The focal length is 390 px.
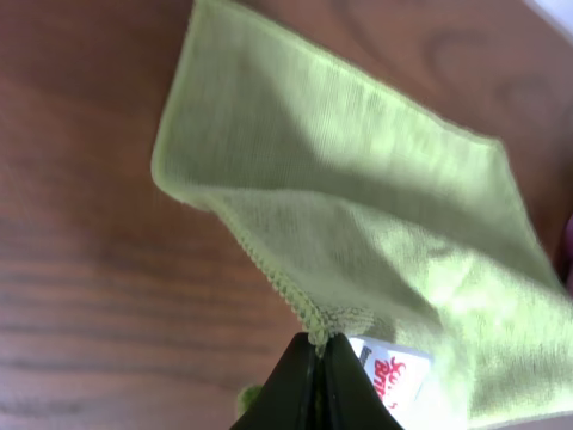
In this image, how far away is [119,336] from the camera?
0.19m

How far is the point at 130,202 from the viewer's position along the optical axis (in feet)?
0.63

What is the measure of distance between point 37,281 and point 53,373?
0.04m

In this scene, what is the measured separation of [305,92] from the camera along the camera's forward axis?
233 mm

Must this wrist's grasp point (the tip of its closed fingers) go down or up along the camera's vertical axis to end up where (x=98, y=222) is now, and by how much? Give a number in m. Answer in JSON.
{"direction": "up", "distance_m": 0.030}

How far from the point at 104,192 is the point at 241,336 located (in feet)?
0.35

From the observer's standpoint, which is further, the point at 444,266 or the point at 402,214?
the point at 402,214

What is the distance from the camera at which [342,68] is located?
0.25m

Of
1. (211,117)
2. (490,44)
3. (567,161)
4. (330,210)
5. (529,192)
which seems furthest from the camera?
(567,161)

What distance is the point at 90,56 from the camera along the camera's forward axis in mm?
180

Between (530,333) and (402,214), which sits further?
(402,214)

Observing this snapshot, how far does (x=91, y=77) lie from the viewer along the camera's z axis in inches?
7.10

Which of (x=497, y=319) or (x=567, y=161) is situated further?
(x=567, y=161)

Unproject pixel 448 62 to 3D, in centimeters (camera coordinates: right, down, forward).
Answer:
(13.2, -12.4, 30.6)

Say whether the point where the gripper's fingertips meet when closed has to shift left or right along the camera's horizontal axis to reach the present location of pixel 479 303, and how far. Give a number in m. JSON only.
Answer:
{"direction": "right", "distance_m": 0.114}

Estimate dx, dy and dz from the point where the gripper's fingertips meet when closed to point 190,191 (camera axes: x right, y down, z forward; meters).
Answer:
(-0.054, -0.046, 0.104)

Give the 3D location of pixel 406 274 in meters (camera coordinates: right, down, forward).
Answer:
(0.075, 0.037, 0.238)

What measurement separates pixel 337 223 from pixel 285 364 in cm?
15.5

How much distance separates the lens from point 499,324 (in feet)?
0.75

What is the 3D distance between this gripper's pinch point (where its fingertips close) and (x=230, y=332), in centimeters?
13.4

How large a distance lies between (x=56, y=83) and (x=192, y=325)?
5.14 inches

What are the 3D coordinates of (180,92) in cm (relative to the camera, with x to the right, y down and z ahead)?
(-5.3, -6.2, 20.0)

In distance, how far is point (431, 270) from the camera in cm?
24.0

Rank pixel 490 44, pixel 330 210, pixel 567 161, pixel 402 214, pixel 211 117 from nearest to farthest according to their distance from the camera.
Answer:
1. pixel 211 117
2. pixel 330 210
3. pixel 402 214
4. pixel 490 44
5. pixel 567 161

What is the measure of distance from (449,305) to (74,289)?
208 mm

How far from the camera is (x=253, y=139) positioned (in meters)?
0.22

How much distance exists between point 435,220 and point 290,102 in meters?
0.15
